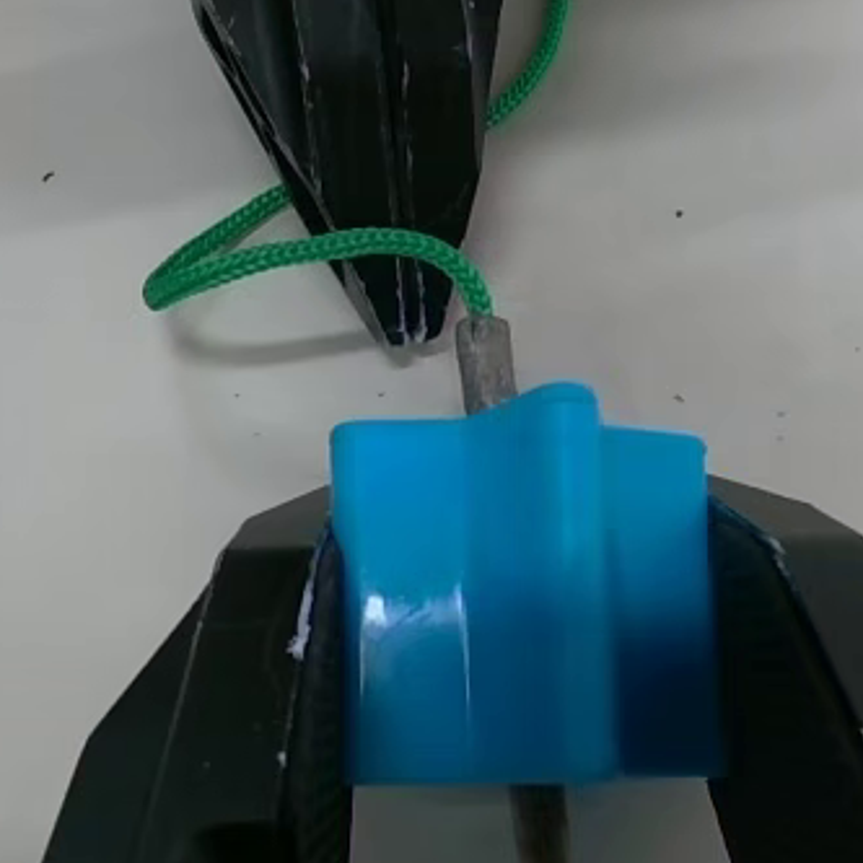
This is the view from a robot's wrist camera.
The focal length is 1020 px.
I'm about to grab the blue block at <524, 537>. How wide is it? ~2.9 cm
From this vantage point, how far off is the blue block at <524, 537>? ~7.7 cm
